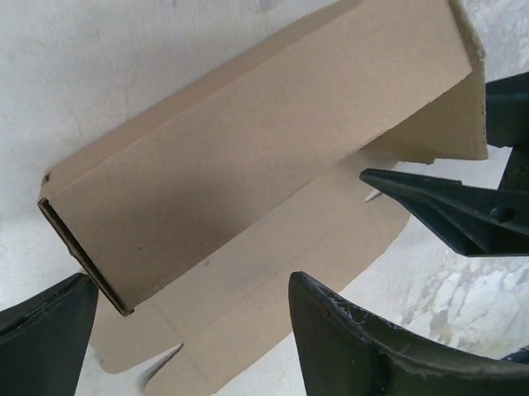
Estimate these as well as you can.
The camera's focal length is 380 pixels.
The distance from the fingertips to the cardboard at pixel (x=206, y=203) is 0.03 m.
